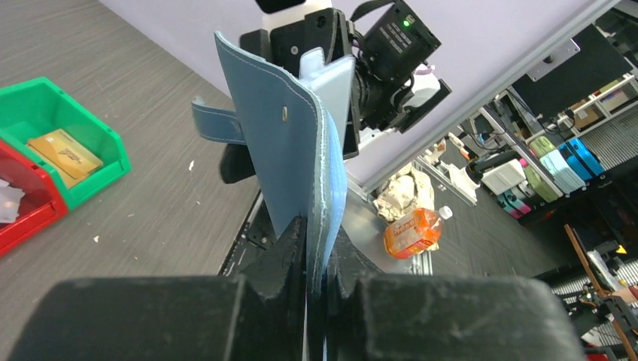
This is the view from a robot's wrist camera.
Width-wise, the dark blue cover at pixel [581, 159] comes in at 11 in.
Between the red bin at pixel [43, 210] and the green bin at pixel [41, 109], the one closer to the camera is the red bin.
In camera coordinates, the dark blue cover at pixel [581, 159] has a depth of 152 in.
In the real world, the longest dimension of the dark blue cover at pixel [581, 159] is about 21 in.
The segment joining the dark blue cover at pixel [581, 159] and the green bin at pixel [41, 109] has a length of 194 in.
